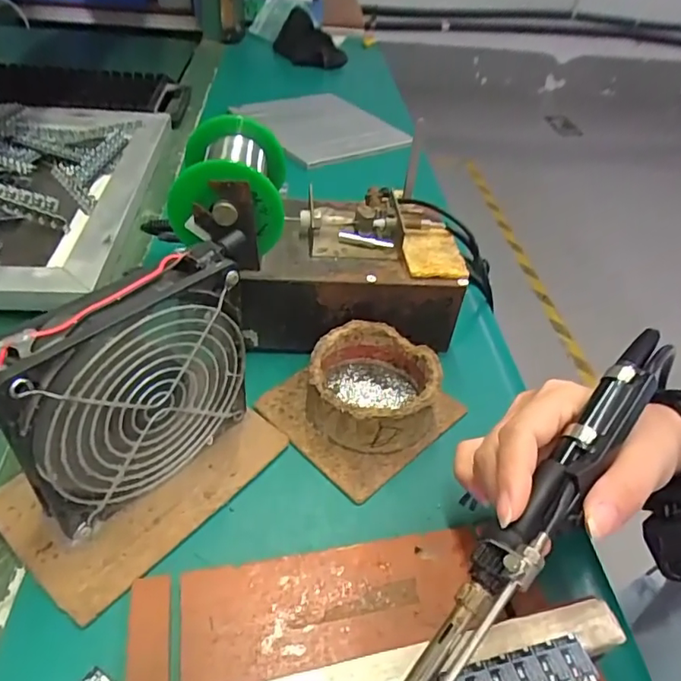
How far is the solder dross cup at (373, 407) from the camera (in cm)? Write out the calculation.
Edge pixels: (307, 386), (441, 386)
Physical size ≈ 8.7 cm
Size in the image = 441 - 307 = 134 px
Focal length ≈ 540 px
Distance from the camera = focal length * physical size / size in the image = 540 * 8.7 / 134 = 35.1 cm
